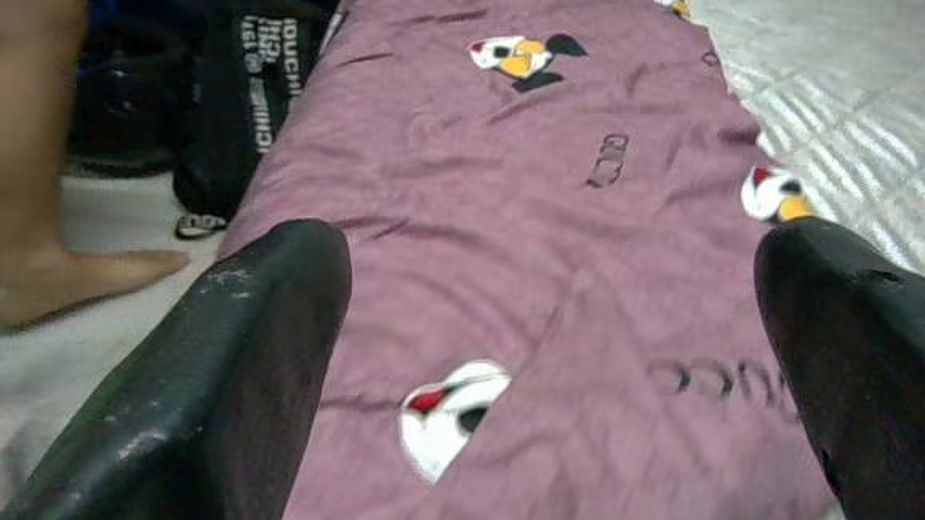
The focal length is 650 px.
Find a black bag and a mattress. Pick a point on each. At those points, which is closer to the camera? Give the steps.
Black bag: at (261, 47), depth ≈ 101.0 cm
Mattress: at (876, 71), depth ≈ 82.6 cm
Compare the depths: 82.6 < 101.0
Closer to the camera: mattress
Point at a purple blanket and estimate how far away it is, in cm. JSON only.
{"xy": [556, 420], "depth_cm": 28.4}
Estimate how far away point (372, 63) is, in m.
0.680
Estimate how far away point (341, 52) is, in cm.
71.1
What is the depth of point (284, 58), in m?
1.017
